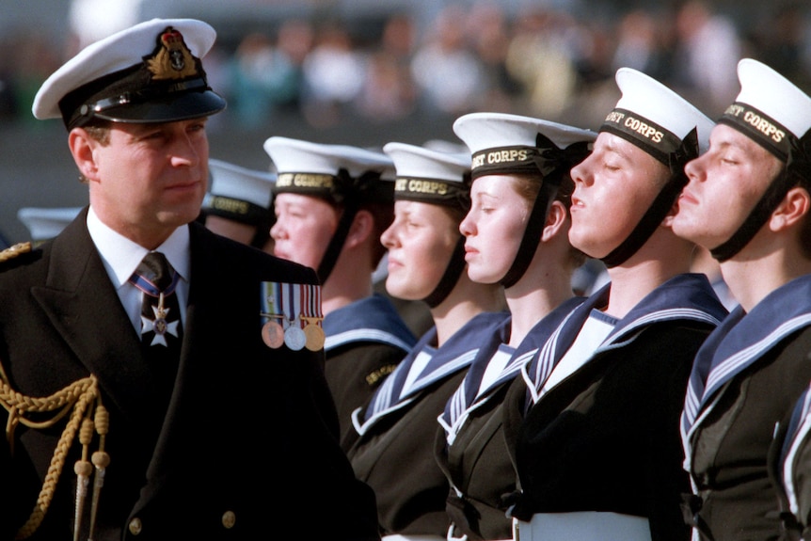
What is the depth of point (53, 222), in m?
17.28
